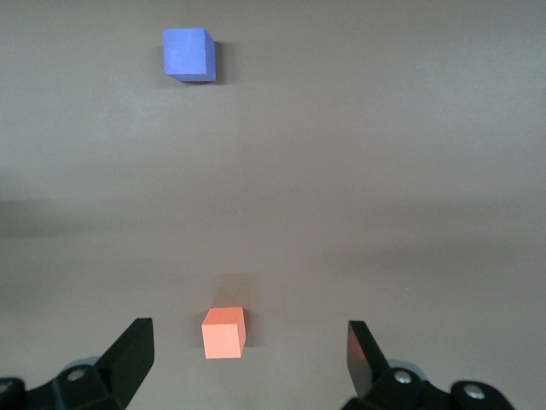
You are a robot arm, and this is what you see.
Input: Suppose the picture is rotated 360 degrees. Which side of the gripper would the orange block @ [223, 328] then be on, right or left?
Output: left
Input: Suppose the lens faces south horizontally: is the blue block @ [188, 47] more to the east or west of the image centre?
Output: east
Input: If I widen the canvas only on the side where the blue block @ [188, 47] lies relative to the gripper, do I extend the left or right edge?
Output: left
